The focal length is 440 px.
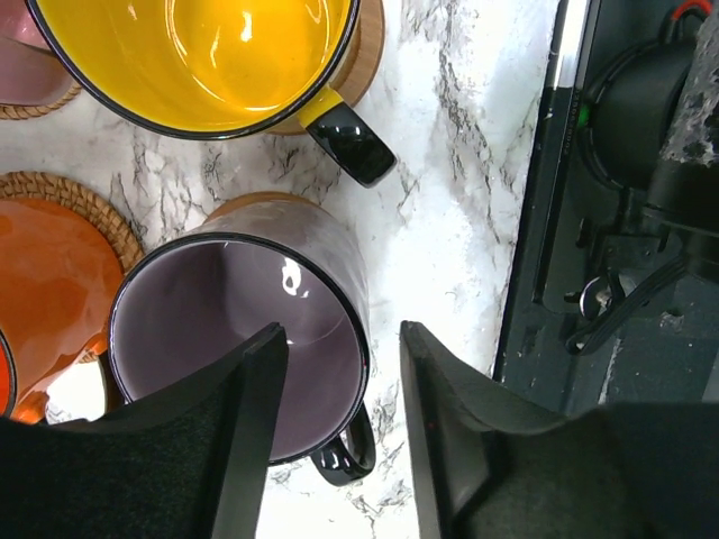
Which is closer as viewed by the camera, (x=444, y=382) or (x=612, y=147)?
(x=444, y=382)

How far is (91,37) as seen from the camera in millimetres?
121

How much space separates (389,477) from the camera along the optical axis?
0.282m

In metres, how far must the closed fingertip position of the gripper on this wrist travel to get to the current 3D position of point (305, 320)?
0.093

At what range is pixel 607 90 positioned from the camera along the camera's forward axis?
197mm

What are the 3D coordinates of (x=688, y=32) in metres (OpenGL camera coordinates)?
(0.144, 0.108, -0.194)

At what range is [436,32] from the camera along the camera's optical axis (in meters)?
0.200

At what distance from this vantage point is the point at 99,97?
11.7 centimetres

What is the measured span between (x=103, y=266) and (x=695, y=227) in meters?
0.233

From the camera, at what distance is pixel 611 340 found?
0.247 meters

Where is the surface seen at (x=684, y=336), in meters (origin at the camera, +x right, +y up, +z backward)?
(0.181, -0.034, -0.245)

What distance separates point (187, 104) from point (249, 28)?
61 mm

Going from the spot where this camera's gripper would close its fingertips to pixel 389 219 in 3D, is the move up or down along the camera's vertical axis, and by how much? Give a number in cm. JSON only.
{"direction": "up", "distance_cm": 4.7}

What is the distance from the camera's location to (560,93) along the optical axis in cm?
20.8

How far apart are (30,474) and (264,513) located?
28.9cm

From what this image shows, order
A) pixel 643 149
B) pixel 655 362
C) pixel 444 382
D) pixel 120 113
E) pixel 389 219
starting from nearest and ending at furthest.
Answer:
pixel 444 382, pixel 120 113, pixel 643 149, pixel 389 219, pixel 655 362

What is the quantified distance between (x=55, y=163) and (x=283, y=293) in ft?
0.429

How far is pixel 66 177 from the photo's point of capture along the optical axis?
0.220m

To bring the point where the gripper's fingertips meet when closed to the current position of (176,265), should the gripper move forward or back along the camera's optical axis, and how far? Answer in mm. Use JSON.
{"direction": "forward", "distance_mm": 21}

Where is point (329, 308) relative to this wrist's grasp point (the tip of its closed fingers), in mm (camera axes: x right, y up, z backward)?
(-11, 1, -85)

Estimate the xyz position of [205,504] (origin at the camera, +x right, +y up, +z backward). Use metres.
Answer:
(-0.028, -0.041, -0.077)

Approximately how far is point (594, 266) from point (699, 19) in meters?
0.118

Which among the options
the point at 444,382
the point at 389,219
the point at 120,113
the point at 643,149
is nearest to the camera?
the point at 444,382

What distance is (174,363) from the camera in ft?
0.575

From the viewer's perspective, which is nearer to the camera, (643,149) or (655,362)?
(643,149)

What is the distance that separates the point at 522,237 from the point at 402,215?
64mm

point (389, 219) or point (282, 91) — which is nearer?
point (282, 91)
